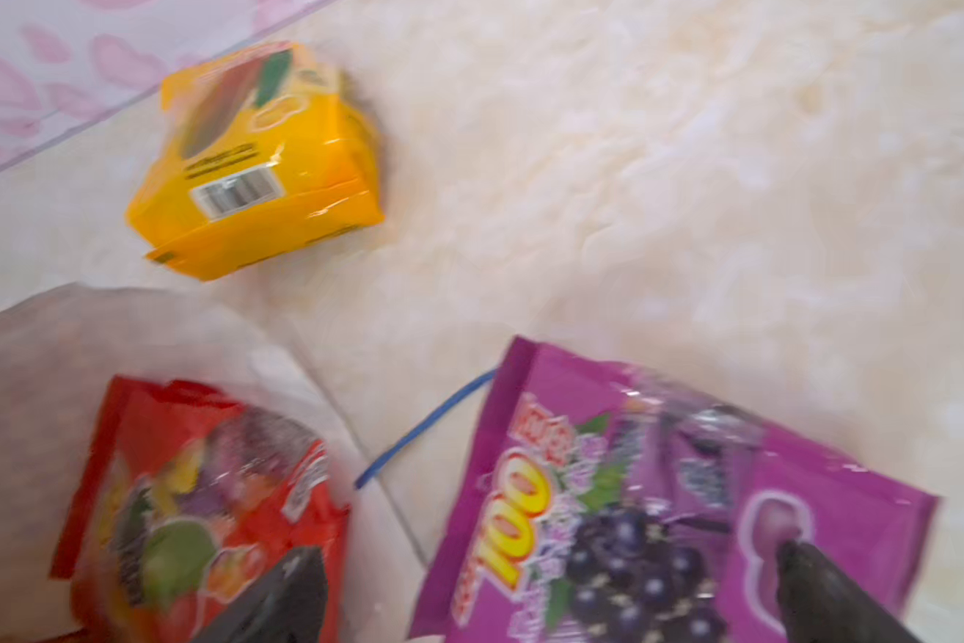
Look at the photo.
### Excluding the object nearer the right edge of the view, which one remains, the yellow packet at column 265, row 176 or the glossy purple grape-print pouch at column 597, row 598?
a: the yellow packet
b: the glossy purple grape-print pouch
a

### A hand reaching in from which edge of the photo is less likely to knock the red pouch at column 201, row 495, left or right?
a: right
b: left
a

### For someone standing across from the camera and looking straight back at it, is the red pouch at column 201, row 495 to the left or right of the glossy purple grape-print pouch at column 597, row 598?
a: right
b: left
a

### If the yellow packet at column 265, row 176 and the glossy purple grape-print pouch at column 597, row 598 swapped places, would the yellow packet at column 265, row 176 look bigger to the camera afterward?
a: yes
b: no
a

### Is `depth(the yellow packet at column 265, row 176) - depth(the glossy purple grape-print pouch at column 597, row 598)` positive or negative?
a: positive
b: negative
a

